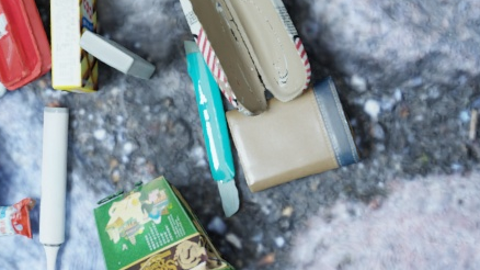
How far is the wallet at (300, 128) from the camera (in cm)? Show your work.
Edges: (237, 156), (346, 118)
Physical span parallel to the image plane ≈ 11.6 cm
Apparent span = √((346 - 237)² + (156 - 118)²) = 115 px
Focal length ≈ 1010 px
Distance from the camera = focal length × physical span / apparent span = 1010 × 11.6 / 115 = 101.9 cm
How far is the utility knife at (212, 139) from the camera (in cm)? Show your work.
Edges: (194, 41), (233, 216)
Physical span parallel to the image plane ≈ 18.2 cm
Apparent span = √((233 - 194)² + (216 - 41)²) = 179 px
Distance from the camera = focal length × physical span / apparent span = 1010 × 18.2 / 179 = 102.7 cm
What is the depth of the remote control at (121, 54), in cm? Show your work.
Edges: (80, 37), (153, 75)
Physical span parallel to the image plane ≈ 8.1 cm
Apparent span = √((153 - 80)² + (75 - 37)²) = 82 px
Distance from the camera = focal length × physical span / apparent span = 1010 × 8.1 / 82 = 99.8 cm
